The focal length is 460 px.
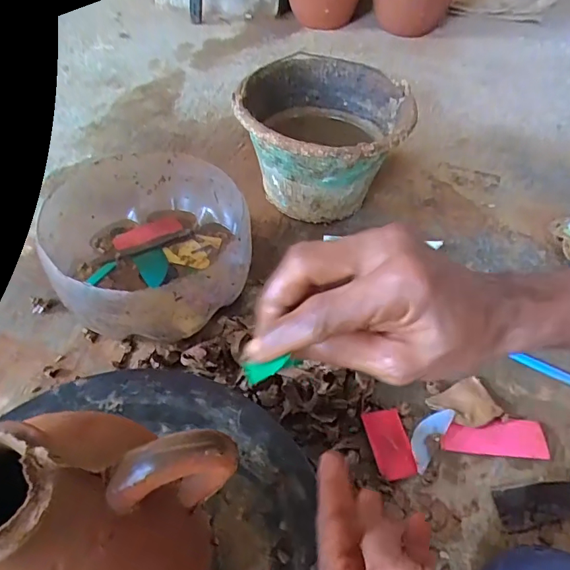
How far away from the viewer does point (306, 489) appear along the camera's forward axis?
37.1 centimetres

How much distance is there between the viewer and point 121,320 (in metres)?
0.48

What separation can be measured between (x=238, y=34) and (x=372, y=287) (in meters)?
1.20

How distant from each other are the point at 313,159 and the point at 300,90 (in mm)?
222

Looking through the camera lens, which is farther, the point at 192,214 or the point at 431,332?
the point at 192,214

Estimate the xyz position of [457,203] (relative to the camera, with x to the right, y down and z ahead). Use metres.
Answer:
(0.280, -0.132, 0.745)

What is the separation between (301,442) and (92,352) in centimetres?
26.8

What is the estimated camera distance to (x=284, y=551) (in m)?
0.34

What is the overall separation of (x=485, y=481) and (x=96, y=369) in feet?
1.45

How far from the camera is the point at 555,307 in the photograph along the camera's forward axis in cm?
25.8

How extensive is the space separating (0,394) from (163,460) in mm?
393

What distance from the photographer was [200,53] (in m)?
1.15

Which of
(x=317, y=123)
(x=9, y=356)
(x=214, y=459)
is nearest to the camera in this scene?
(x=214, y=459)

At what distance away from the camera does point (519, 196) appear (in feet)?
2.49

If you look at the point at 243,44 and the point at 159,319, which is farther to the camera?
the point at 243,44

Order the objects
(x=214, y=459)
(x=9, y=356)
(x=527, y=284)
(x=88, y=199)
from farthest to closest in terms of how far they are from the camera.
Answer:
(x=88, y=199)
(x=9, y=356)
(x=527, y=284)
(x=214, y=459)

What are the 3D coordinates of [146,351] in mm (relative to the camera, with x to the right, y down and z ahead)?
(-166, 80, 551)

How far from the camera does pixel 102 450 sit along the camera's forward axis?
0.24m

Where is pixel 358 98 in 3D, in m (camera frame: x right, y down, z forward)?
(0.117, -0.297, 0.732)

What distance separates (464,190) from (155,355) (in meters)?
0.56

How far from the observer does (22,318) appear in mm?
581

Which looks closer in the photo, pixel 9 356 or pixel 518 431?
pixel 518 431

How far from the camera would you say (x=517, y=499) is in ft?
1.49
